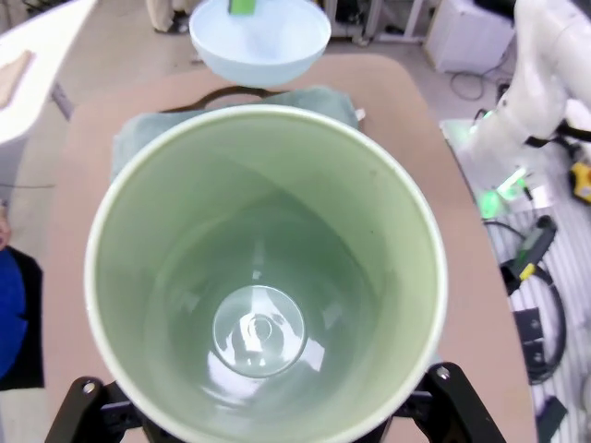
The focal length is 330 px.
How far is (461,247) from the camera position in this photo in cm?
39.1

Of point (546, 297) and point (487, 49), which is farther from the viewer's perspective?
point (487, 49)

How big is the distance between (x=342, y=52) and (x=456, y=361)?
1.988 meters

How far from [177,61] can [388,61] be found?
1684 millimetres

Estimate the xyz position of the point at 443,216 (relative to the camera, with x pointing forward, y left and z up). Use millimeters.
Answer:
(409, -203, 16)

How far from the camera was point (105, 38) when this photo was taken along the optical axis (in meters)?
1.961

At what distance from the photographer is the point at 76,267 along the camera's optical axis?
14.51 inches

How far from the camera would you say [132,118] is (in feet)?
1.427

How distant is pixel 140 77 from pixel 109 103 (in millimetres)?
1557

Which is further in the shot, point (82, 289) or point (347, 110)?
point (347, 110)

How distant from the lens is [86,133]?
45.9cm

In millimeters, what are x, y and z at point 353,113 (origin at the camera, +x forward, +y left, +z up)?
(458, -93, 167)

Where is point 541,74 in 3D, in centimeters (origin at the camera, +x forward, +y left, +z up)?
(37.2, -39.1, 23.9)

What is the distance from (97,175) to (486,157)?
667 mm

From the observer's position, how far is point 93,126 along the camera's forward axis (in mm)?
465

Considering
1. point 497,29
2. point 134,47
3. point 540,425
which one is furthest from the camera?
point 134,47

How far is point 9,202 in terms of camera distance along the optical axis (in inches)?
54.20

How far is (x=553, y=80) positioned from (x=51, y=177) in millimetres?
1983

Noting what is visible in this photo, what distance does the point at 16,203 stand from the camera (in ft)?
4.518

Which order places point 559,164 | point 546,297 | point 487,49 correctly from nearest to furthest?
1. point 546,297
2. point 559,164
3. point 487,49

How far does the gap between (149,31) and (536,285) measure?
8.398ft

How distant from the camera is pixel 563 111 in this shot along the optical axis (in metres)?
0.391

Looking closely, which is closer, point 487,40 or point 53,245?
point 53,245
